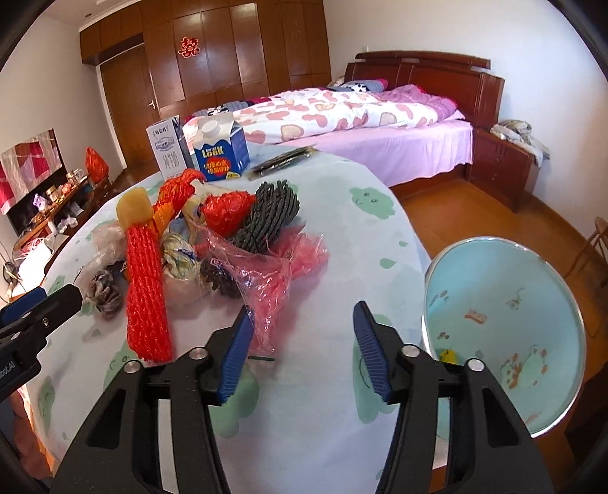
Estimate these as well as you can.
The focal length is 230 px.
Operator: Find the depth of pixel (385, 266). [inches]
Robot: About 6.9 in from the camera.
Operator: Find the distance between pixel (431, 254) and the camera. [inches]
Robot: Looks like 39.2 in.
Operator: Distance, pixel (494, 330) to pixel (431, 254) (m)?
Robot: The distance is about 0.834 m.
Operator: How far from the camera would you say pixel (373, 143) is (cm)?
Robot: It's about 101.5 cm away.
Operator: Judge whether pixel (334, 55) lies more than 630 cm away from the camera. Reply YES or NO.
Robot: NO
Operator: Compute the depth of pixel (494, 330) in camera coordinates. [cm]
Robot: It's about 23.9 cm away.
